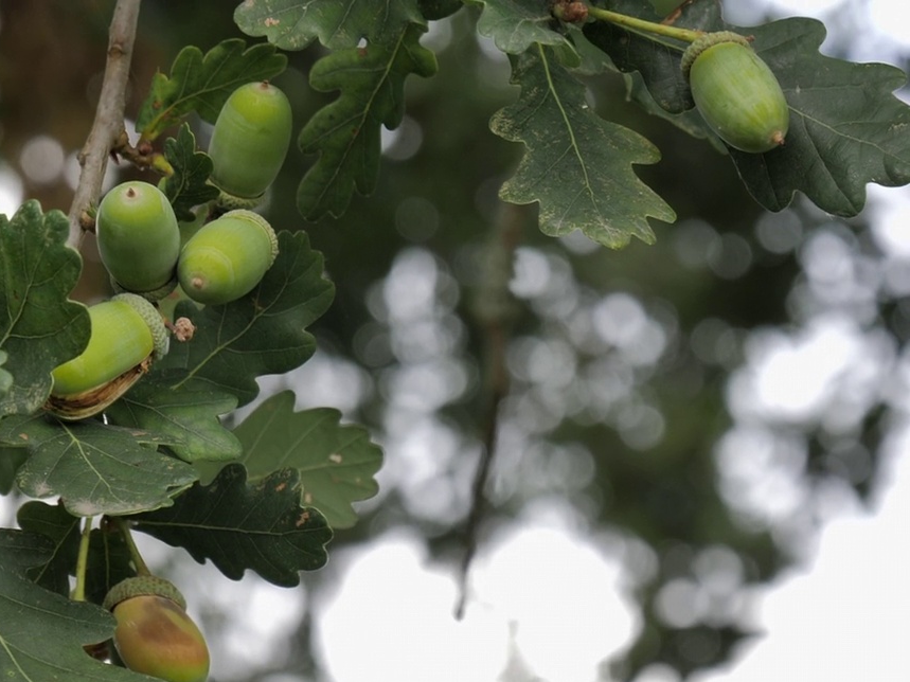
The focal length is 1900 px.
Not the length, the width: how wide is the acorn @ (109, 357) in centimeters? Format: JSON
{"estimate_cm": 1.7}
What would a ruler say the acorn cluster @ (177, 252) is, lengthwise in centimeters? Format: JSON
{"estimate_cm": 8.5}
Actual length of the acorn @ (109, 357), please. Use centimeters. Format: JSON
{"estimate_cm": 3.0}
